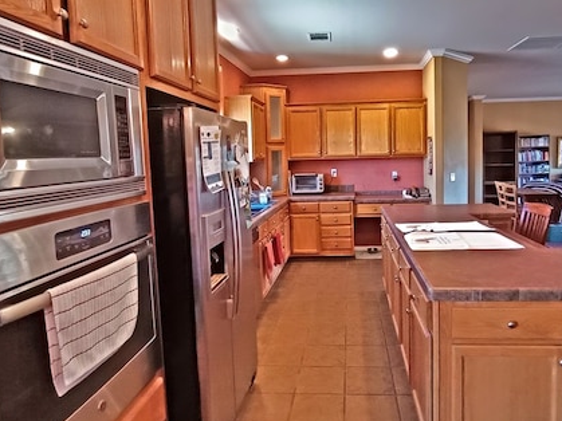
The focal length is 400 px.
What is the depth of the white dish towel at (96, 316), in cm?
111.2
